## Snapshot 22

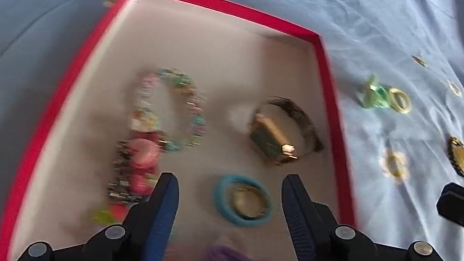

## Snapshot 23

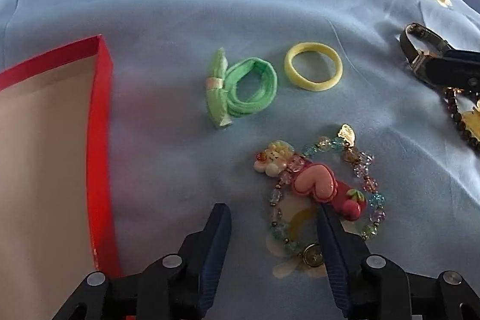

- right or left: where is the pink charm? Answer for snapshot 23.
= right
